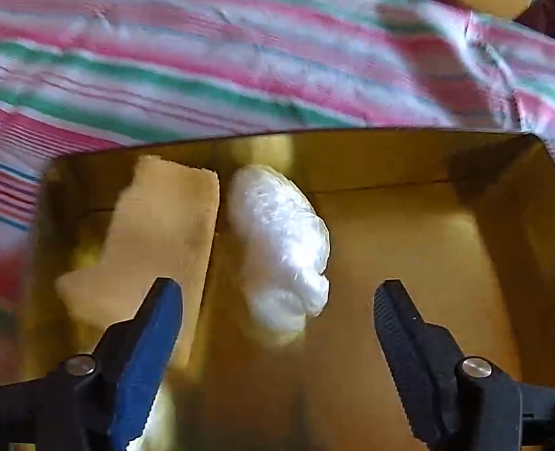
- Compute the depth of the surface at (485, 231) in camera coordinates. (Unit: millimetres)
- The camera is 231 millimetres from the surface at (485, 231).
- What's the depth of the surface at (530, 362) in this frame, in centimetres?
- Somewhere near 19.5 centimetres.
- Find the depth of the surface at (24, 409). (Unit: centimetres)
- I'd say 6.6 centimetres.
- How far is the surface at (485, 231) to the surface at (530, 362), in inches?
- 3.4 inches
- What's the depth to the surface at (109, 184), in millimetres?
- Maybe 178 millimetres.
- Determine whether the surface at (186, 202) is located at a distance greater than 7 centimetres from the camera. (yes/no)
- yes
